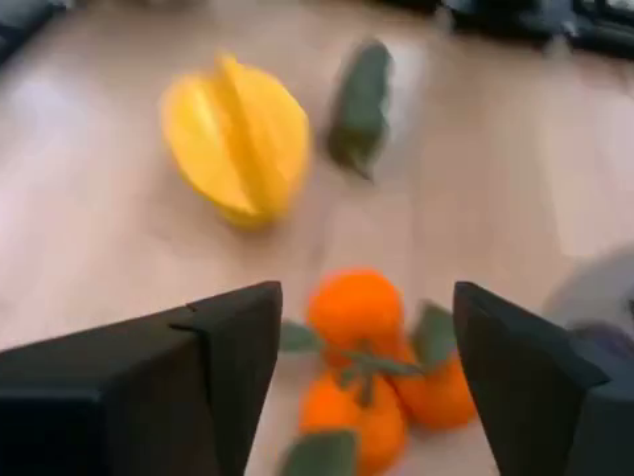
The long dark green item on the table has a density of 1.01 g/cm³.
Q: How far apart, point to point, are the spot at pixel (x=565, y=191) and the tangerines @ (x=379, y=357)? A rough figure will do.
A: around 8 in
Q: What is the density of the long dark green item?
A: 1.01 g/cm³
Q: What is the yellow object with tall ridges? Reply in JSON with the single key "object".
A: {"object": "star fruit"}
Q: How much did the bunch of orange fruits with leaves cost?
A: Can't tell from the photo.
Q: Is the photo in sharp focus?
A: No, the whole photo looks blurry.
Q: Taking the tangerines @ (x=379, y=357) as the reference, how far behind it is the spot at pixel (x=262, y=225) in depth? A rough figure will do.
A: around 3 in
